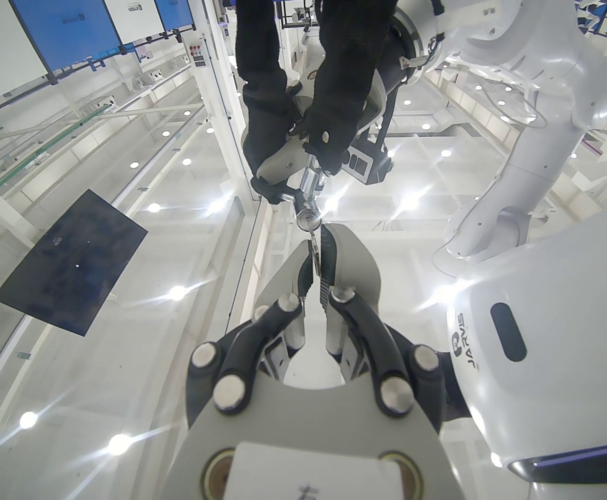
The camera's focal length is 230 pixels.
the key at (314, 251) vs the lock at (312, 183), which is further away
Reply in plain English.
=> In terms of distance to the camera, between the key at (314, 251) and the lock at (312, 183) the larger belongs to the lock.
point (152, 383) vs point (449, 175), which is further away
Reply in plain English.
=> In terms of distance to the camera, between point (152, 383) and point (449, 175) the larger belongs to point (449, 175).
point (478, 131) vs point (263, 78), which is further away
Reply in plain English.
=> In terms of distance to the camera, between point (478, 131) and point (263, 78) the larger belongs to point (478, 131).
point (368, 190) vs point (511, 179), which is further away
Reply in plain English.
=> In terms of distance to the camera, between point (368, 190) and point (511, 179) the larger belongs to point (368, 190).
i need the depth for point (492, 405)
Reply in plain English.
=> The image puts point (492, 405) at a depth of 8.9 inches.
